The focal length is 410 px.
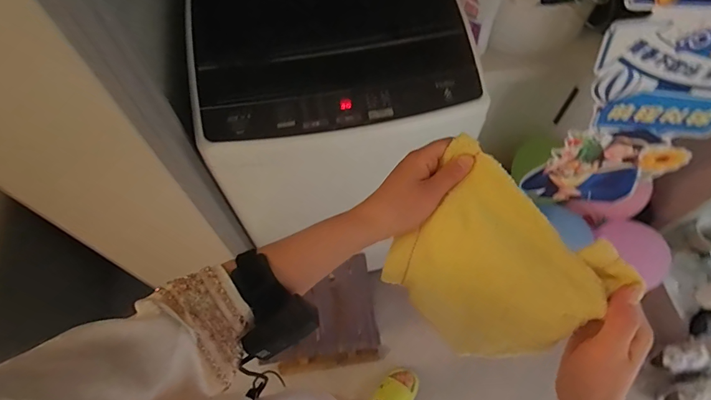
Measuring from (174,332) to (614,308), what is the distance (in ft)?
1.106

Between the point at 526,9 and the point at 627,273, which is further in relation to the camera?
the point at 526,9

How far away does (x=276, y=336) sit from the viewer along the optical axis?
374 millimetres

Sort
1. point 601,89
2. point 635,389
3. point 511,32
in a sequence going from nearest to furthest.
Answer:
point 601,89, point 511,32, point 635,389

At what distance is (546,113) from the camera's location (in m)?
1.232

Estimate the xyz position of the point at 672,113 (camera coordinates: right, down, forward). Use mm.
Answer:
(662, -180, 862)

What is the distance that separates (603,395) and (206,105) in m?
0.684

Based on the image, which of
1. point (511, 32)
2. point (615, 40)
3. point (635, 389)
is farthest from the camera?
point (635, 389)

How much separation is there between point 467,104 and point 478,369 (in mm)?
935

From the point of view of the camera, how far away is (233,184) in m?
0.772

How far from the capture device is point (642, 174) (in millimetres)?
1051

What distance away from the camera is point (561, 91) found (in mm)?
1156

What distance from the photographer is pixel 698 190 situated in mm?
1189

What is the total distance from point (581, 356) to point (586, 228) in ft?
3.443

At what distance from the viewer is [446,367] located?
1362 millimetres

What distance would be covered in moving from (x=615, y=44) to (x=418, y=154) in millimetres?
572

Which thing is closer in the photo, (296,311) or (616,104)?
(296,311)

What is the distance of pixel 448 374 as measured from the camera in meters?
1.353

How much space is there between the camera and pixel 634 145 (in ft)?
3.162

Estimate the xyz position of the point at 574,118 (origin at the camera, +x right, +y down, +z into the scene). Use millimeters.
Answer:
(655, -245, 1234)

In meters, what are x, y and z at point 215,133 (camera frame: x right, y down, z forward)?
(-0.239, -0.114, 0.705)

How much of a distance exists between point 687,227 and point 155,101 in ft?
5.242

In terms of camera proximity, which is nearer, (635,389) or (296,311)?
(296,311)
